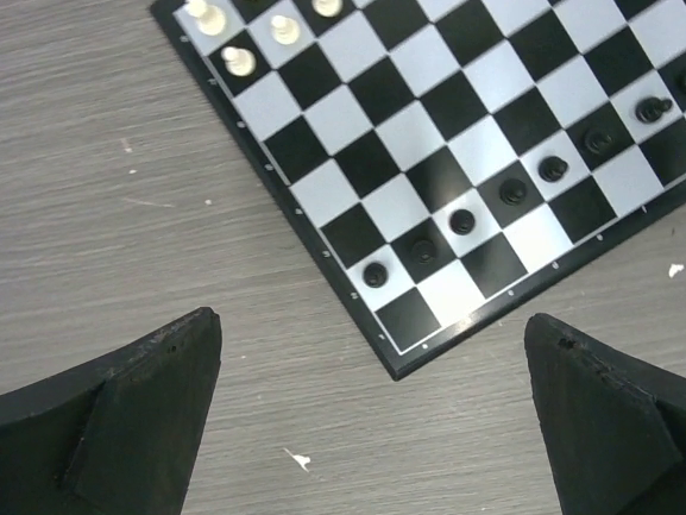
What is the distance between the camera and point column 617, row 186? 297 millimeters
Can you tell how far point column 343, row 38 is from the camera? 311 millimeters
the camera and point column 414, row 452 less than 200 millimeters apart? nope
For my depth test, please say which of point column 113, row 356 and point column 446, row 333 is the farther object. point column 446, row 333
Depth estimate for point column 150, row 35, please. 344 millimeters
